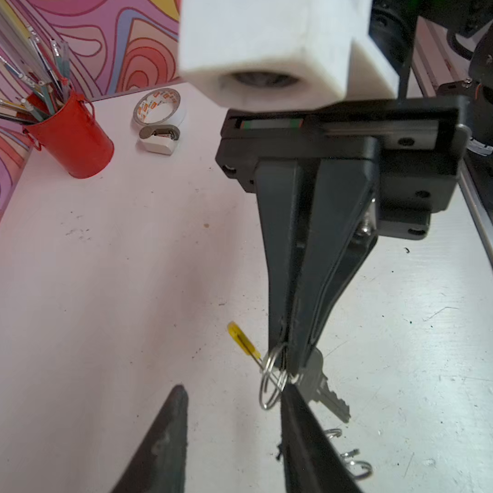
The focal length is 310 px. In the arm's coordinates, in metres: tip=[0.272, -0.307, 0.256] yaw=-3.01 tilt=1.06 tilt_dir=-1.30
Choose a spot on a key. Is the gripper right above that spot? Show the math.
Key: at (309, 387)
Spot straight below the gripper: (294, 432)
Error right in the picture ≈ 0.024 m
Error up in the picture ≈ 0.011 m
Picture right, in the arm's axes = (cos(yaw), sin(yaw)) = (cos(-3.01), sin(-3.01)) = (-0.991, -0.131)
Picture up, in the arm's axes = (-sin(yaw), cos(yaw)) = (0.131, -0.991)
Move = error right * picture right + error up * picture up = 0.024 * (-0.991, -0.131) + 0.011 * (0.131, -0.991) = (-0.022, -0.014) m
Goal = tip + move = (0.272, -0.307) + (-0.022, -0.014) = (0.250, -0.321) m
Distance to move = sqrt((-0.022)^2 + (-0.014)^2) = 0.026 m
Lined up (within 0.02 m)? 0.026 >= 0.02, so no
